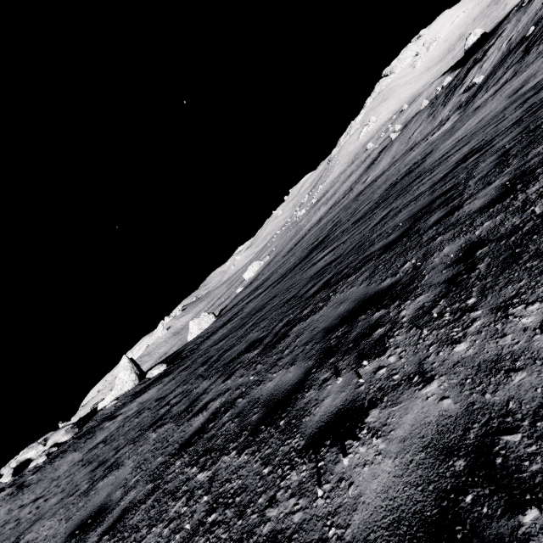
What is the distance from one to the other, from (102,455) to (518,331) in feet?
37.4

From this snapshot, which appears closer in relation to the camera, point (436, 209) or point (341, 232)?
point (436, 209)

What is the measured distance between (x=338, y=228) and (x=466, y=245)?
15.8 meters

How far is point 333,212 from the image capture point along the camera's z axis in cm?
4069

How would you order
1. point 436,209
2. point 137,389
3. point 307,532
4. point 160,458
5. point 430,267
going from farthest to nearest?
point 137,389, point 436,209, point 160,458, point 430,267, point 307,532

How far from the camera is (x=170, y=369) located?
17.0 meters

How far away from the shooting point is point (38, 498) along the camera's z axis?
9586mm

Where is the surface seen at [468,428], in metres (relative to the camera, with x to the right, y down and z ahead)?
(1.05, 0.83, 1.44)

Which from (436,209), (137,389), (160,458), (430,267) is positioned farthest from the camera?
(137,389)

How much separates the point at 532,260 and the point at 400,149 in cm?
3800

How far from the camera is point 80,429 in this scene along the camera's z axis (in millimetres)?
16016

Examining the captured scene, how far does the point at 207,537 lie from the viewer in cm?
219

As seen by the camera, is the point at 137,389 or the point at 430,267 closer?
the point at 430,267

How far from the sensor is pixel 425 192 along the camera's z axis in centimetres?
821

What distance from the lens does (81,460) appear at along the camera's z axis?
10.5 m

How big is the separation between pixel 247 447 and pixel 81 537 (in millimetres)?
3820

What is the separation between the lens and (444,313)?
7.85 feet

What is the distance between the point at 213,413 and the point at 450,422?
408 cm

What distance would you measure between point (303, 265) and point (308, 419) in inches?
520

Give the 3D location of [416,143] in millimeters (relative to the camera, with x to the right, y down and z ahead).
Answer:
(15202, -13419, 28531)

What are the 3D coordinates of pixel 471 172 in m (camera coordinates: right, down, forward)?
(4.47, -2.21, 6.08)

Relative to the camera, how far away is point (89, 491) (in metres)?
6.36

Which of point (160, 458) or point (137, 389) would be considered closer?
point (160, 458)
